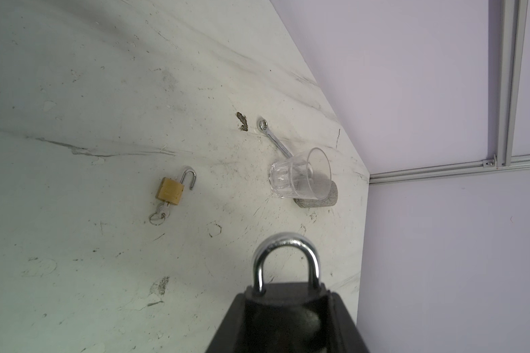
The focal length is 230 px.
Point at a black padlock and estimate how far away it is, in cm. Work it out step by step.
Position in the image: (286, 314)
Opposite edges: (246, 300), (327, 300)
Size in pixels = 327 - 246 = 81 px
Actual size ≈ 3.1 cm
Depth = focal length · actual size / size in pixels = 230 · 3.1 / 81 = 8.8 cm
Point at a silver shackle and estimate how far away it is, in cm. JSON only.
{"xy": [279, 239], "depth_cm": 9.2}
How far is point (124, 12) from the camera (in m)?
0.256
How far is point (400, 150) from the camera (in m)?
0.766
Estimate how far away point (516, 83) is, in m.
0.479
